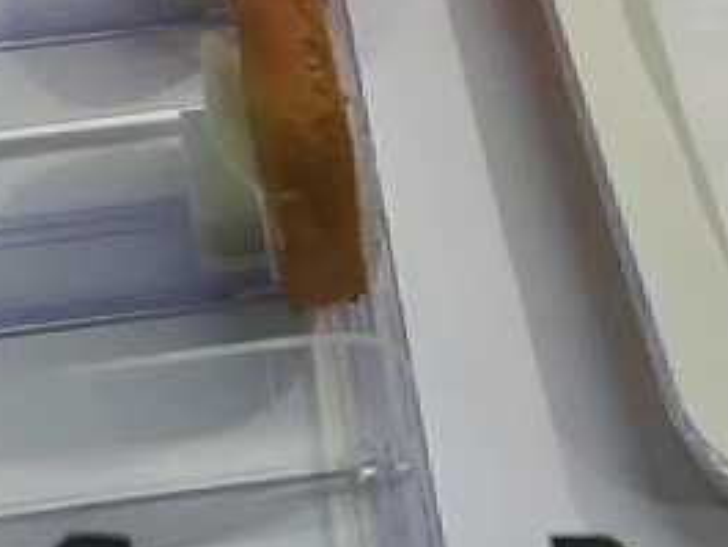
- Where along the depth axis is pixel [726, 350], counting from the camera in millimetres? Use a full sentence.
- Pixel [726, 350] lies at roughly 350 millimeters from the camera.
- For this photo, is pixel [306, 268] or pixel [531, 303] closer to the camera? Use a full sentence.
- Of pixel [306, 268] and pixel [531, 303], the one in front from the camera's view is pixel [306, 268].
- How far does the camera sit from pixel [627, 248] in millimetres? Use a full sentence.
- The range from the camera to pixel [627, 248] is 357 millimeters.
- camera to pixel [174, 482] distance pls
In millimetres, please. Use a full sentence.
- Pixel [174, 482] has a depth from the camera of 346 millimeters.
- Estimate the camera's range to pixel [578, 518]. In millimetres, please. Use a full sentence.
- Pixel [578, 518] appears at a camera distance of 339 millimeters.
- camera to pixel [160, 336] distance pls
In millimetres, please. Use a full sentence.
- Pixel [160, 336] sits 372 millimeters from the camera.
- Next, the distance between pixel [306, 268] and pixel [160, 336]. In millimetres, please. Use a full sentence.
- In the real scene, pixel [306, 268] and pixel [160, 336] are separated by 81 millimeters, point to point.
